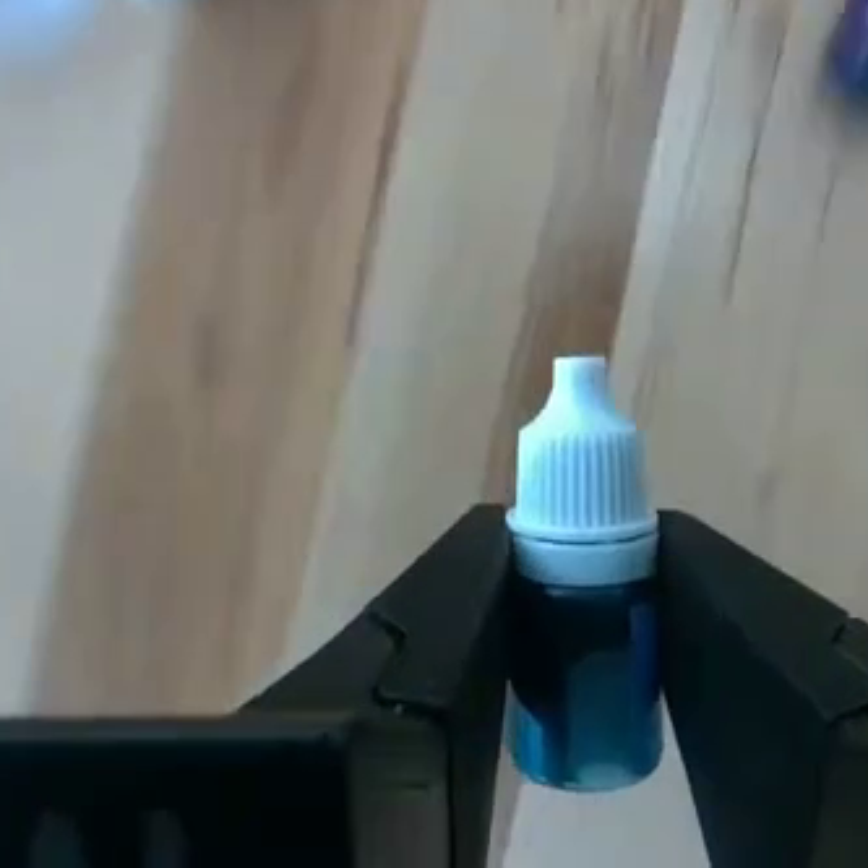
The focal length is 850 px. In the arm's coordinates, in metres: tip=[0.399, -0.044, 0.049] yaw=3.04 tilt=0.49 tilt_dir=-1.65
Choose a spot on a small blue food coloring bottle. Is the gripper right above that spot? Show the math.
Small blue food coloring bottle: at (585, 673)
Going straight down, the gripper lands at: (594, 553)
Gap right in the picture: about -0.003 m
Gap up in the picture: about -0.012 m
Picture right, in the arm's axes = (cos(yaw), sin(yaw)) = (cos(3.04), sin(3.04)) = (-0.995, 0.101)
Picture up, in the arm's axes = (-sin(yaw), cos(yaw)) = (-0.101, -0.995)
Move = gap right * picture right + gap up * picture up = -0.003 * (-0.995, 0.101) + (-0.012) * (-0.101, -0.995) = (0.004, 0.012) m
Target = tip + move = (0.399, -0.044) + (0.004, 0.012) = (0.403, -0.032) m
Length of the move = sqrt(0.004^2 + 0.012^2) = 0.013 m
Lined up (within 0.02 m)? 0.013 < 0.02, so yes
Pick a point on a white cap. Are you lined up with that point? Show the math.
White cap: at (585, 473)
Going straight down, the gripper lands at: (594, 553)
Gap right in the picture: about -0.002 m
Gap up in the picture: about 0.009 m
Picture right, in the arm's axes = (cos(yaw), sin(yaw)) = (cos(3.04), sin(3.04)) = (-0.995, 0.101)
Picture up, in the arm's axes = (-sin(yaw), cos(yaw)) = (-0.101, -0.995)
Move = gap right * picture right + gap up * picture up = -0.002 * (-0.995, 0.101) + 0.009 * (-0.101, -0.995) = (0.001, -0.009) m
Target = tip + move = (0.399, -0.044) + (0.001, -0.009) = (0.400, -0.053) m
Length of the move = sqrt(0.001^2 + (-0.009)^2) = 0.009 m
Lined up (within 0.02 m)? 0.009 < 0.02, so yes
